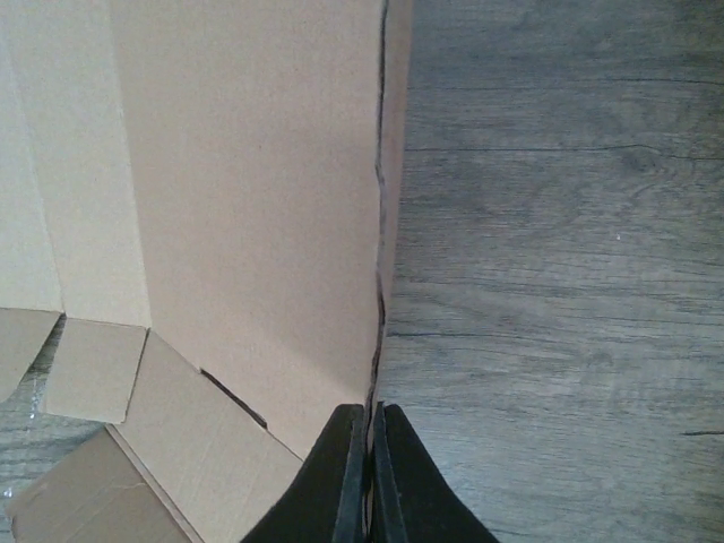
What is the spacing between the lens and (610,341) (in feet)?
0.80

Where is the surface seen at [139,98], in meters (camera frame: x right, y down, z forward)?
(-0.118, -0.093, 0.235)

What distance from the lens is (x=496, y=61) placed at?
0.891ft

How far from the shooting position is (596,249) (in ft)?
0.82

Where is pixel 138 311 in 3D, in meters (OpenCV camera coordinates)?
(-0.138, 0.025, 0.273)

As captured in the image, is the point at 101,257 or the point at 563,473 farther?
the point at 101,257

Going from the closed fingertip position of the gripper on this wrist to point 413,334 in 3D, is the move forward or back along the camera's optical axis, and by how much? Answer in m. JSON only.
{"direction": "forward", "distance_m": 0.161}

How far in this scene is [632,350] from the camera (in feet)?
0.80

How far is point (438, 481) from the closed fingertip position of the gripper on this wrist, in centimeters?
3.5

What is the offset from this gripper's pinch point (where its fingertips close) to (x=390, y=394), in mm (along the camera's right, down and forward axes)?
(16, 36, 158)

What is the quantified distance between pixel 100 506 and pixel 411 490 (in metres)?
0.23

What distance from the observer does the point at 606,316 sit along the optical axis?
24.6 centimetres

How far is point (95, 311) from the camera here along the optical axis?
279 mm

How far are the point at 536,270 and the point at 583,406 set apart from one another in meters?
0.08

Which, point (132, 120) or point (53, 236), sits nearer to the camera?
point (132, 120)

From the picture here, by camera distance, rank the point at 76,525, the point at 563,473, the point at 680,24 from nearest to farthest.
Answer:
the point at 76,525 < the point at 563,473 < the point at 680,24

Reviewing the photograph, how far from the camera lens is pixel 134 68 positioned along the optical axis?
0.762 ft

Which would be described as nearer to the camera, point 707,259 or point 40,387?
point 707,259

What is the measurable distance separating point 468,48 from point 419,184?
0.09 metres

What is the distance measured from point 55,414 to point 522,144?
322mm

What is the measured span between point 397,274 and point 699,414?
0.587 ft

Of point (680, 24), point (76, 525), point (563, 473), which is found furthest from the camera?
point (680, 24)

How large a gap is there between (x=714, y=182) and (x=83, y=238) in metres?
0.37

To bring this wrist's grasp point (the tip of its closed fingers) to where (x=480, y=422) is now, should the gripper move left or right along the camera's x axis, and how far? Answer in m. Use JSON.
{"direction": "right", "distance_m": 0.066}

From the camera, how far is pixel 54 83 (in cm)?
24.7

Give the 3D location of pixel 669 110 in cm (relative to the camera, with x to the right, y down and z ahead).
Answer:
(18.2, -9.5, 25.7)

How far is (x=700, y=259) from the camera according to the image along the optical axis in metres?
0.24
